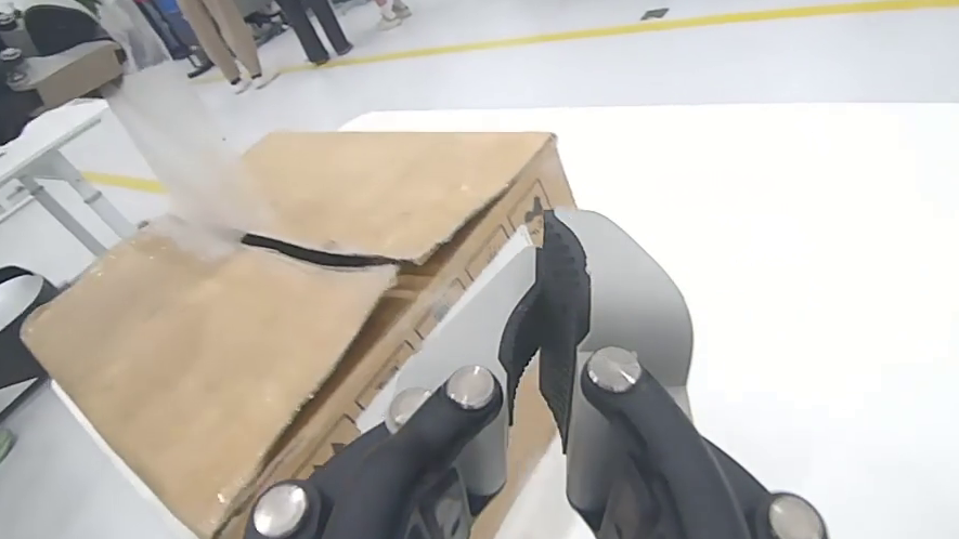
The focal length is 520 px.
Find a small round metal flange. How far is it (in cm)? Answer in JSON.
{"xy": [614, 367], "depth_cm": 8.8}
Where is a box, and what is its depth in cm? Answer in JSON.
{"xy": [224, 376], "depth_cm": 22.6}
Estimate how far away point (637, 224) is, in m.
0.462
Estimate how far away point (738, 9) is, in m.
2.213
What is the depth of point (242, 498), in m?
0.178
